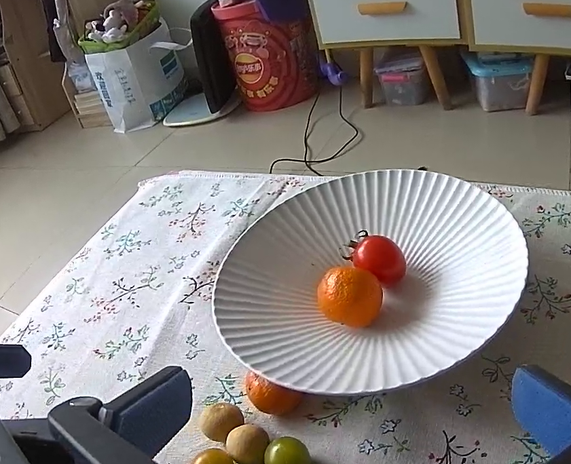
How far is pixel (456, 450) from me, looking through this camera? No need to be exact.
25 centimeters.
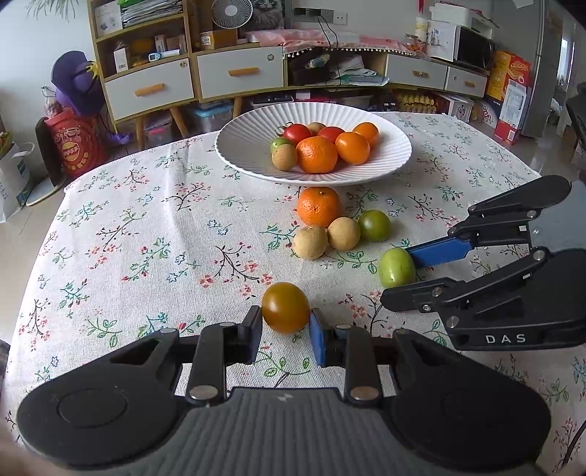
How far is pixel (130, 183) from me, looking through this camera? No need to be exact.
30 centimeters.
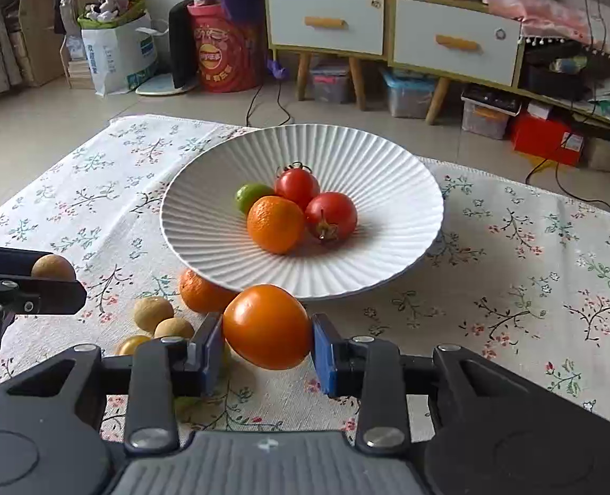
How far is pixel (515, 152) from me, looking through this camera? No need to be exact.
106 centimeters.
